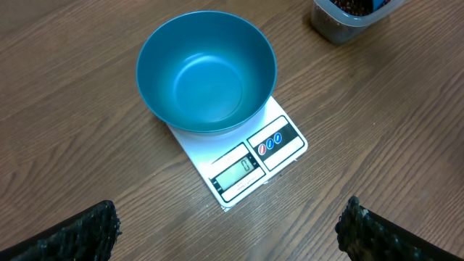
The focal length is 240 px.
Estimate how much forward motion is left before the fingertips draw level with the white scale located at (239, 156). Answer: 20.7 centimeters forward.
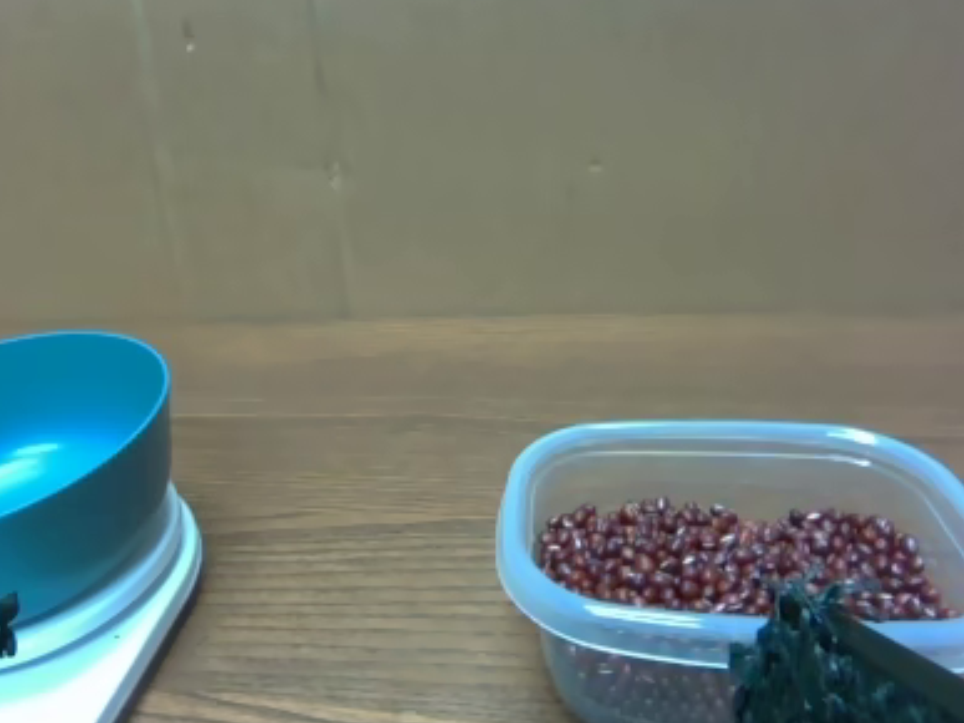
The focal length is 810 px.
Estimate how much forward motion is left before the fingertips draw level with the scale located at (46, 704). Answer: 14.5 centimeters forward.
